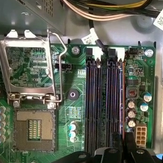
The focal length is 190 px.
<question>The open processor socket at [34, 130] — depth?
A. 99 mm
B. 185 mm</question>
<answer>B</answer>
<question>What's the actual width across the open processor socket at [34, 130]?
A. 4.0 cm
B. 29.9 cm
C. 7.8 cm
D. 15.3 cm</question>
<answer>A</answer>
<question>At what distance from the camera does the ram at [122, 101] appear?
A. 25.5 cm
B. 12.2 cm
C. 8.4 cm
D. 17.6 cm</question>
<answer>D</answer>
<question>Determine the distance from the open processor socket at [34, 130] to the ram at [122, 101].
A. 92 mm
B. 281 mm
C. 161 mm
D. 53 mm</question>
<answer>A</answer>
